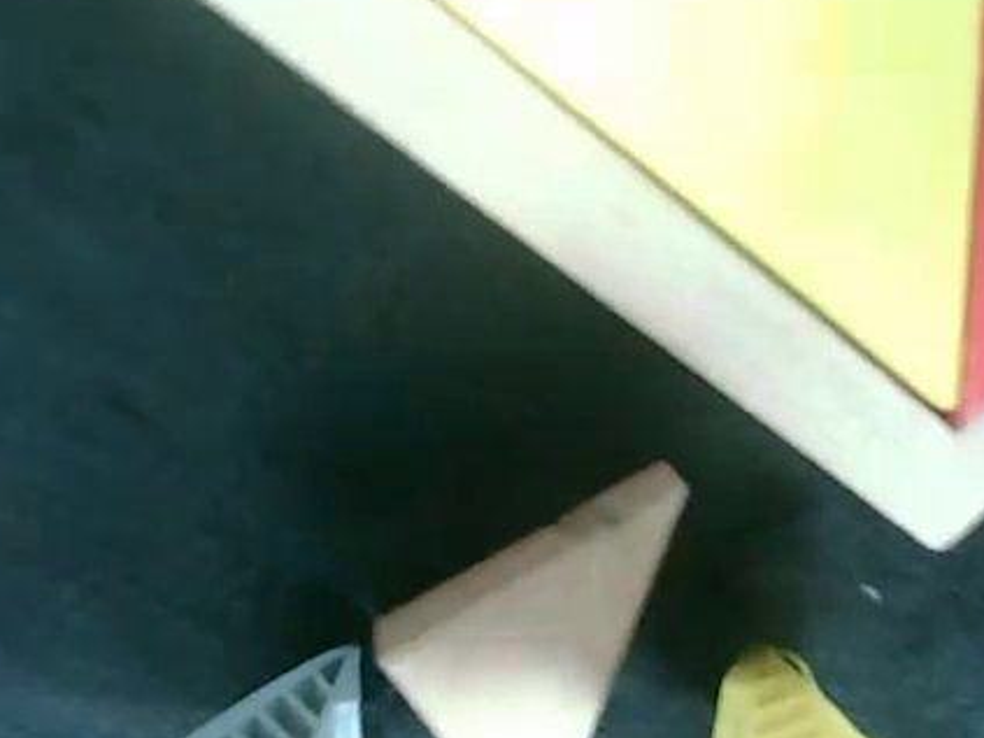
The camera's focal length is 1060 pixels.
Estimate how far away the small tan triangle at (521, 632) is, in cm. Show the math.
True size ≈ 2.5 cm
Edge pixels: (421, 593), (618, 671)
Size in the image = √((618 − 421)² + (671 − 593)²) = 212 px
Distance = focal length × true size / size in the image = 1060 × 2.5 / 212 = 12.5 cm
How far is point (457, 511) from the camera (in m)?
0.113
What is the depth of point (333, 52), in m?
0.087
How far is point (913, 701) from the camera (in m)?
0.129
